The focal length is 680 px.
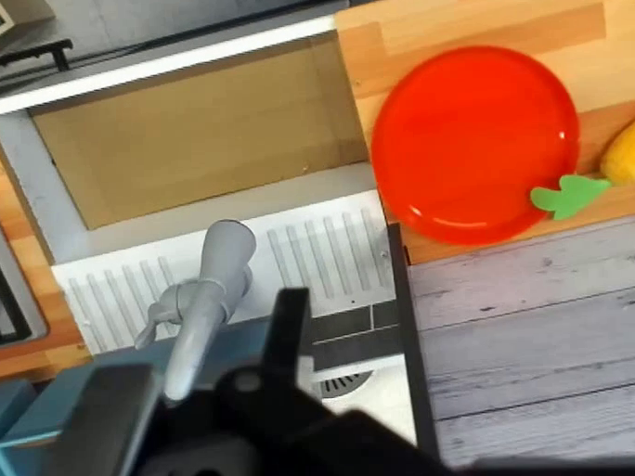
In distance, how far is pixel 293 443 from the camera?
0.092 meters

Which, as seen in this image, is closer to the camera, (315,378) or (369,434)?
(369,434)

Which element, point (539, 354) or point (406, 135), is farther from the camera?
point (406, 135)

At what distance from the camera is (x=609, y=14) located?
54.4cm

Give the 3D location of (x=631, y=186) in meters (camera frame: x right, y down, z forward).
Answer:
(0.286, -0.047, 0.597)

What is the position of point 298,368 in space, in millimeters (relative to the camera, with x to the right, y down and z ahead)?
(-3, 24, 127)

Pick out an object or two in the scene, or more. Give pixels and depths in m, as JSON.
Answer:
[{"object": "faucet", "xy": [202, 316], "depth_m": 0.511}, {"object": "sink", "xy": [160, 69], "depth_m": 0.610}, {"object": "red plate", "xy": [476, 142], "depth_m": 0.588}]

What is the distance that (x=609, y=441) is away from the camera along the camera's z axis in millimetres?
376

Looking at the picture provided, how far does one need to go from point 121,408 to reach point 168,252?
0.563 m

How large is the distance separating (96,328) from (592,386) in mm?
477

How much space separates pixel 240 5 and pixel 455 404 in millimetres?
823

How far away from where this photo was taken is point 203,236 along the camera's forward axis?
0.652 metres

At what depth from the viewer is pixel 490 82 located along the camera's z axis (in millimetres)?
564

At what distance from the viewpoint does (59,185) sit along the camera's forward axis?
2.362 feet

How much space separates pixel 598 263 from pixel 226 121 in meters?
0.386

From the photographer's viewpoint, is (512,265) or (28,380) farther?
(28,380)

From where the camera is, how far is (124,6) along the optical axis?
1.100m

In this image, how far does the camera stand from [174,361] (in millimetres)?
475
